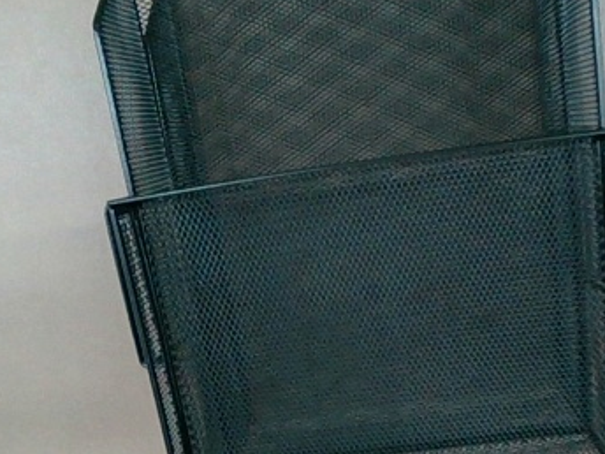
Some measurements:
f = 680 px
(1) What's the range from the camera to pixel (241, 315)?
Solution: The depth is 49 centimeters.
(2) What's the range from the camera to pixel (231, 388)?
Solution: The depth is 49 centimeters.
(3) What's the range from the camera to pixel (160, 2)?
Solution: The depth is 45 centimeters.
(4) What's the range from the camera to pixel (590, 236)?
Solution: The depth is 37 centimeters.
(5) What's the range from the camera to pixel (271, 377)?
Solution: The depth is 49 centimeters.
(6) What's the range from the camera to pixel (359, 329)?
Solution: The depth is 48 centimeters.
